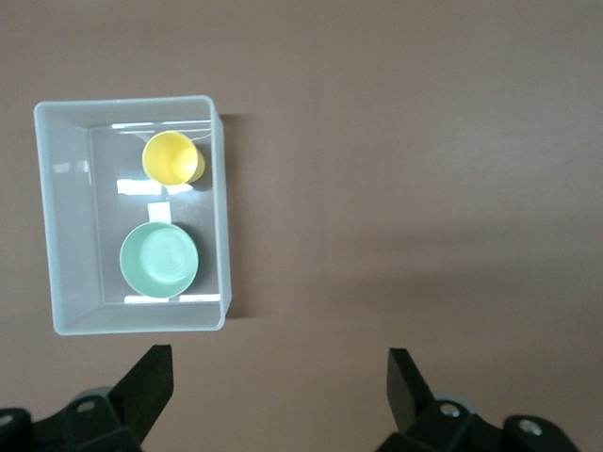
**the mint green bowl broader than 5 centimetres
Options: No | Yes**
Yes

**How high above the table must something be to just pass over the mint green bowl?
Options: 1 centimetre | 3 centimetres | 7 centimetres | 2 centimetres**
3 centimetres

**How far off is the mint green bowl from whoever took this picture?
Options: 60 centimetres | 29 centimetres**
60 centimetres

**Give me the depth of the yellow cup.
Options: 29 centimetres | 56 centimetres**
56 centimetres

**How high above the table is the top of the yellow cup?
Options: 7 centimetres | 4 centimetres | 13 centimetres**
7 centimetres

